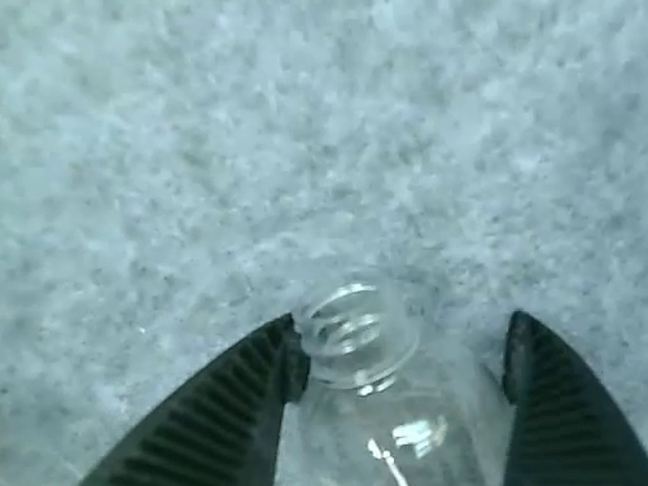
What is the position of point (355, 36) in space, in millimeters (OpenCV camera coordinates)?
(5, -36, 100)

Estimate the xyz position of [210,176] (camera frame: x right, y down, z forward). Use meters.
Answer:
(-0.022, -0.013, 0.114)

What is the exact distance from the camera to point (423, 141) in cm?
10.6

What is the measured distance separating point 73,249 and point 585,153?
10.2 centimetres

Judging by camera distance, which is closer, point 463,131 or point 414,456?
point 463,131

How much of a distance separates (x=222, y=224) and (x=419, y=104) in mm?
45

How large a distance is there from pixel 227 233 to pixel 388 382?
45 mm

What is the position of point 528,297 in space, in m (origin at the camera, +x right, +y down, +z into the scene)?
(0.042, 0.011, 0.118)

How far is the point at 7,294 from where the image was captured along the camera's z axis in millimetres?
130

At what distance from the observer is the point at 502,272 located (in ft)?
0.380

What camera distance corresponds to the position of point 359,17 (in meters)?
0.098

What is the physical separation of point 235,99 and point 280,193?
2.0cm

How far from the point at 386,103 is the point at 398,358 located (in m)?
0.051

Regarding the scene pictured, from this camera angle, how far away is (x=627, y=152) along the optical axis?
10.3cm

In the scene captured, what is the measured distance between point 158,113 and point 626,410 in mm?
116

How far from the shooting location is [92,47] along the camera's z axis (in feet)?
0.347

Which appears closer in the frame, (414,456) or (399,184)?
(399,184)

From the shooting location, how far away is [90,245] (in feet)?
0.402

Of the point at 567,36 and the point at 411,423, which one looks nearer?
the point at 567,36

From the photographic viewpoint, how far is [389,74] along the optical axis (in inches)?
4.01

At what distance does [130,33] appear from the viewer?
4.09 inches
